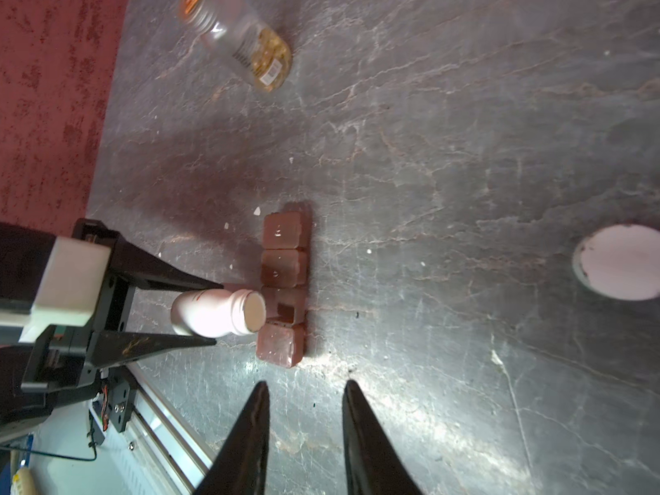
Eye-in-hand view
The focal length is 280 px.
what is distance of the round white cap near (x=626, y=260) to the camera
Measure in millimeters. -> 123 millimeters
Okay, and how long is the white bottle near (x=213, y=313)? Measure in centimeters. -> 7.4 centimeters
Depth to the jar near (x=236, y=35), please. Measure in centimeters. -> 23.1 centimeters
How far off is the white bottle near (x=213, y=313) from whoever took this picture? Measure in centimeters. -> 19.5 centimeters
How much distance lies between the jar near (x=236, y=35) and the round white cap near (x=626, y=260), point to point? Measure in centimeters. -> 28.2 centimeters
